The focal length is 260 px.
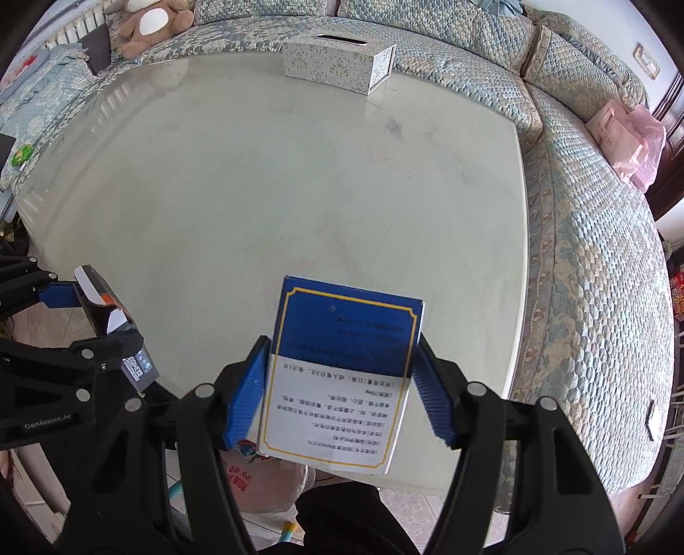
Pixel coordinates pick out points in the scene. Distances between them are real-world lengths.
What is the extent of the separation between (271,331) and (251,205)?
14.8 centimetres

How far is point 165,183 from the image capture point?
0.295 m

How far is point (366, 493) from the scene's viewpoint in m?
0.422

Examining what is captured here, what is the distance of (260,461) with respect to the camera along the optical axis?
19.55 inches

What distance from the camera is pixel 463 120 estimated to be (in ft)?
1.269

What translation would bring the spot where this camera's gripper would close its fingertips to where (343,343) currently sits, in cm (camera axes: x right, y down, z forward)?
(-0.1, -0.9, -2.8)

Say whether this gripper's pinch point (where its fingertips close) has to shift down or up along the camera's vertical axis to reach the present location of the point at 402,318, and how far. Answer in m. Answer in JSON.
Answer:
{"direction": "up", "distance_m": 0.019}

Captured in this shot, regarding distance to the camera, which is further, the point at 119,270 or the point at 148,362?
the point at 119,270

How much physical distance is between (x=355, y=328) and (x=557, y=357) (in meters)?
0.435

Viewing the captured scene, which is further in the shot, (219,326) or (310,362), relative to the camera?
(219,326)

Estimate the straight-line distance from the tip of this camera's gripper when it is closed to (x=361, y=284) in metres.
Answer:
0.134

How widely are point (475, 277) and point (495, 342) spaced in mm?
77

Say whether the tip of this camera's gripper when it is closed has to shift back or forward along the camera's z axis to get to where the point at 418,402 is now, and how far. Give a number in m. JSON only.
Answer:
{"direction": "forward", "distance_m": 0.091}

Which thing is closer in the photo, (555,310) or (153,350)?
(153,350)

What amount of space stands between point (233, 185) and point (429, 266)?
0.832ft

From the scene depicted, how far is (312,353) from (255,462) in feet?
2.005

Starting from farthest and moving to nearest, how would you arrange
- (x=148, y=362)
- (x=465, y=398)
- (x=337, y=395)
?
(x=148, y=362), (x=337, y=395), (x=465, y=398)

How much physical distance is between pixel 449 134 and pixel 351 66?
20.4 centimetres

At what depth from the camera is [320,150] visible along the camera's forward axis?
32.6 centimetres

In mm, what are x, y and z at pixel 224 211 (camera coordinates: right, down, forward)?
(-139, -73, 281)

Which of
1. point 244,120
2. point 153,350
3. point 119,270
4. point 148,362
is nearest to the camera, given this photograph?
point 148,362

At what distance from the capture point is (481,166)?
342 millimetres

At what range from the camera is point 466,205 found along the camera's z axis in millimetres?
308

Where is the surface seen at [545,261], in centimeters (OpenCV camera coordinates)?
(43.5, -2.8, 44.2)

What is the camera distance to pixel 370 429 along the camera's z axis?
0.095 metres

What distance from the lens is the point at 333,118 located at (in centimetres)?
35.5

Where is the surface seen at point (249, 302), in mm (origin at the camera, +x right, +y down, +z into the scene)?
(-91, 28, 245)
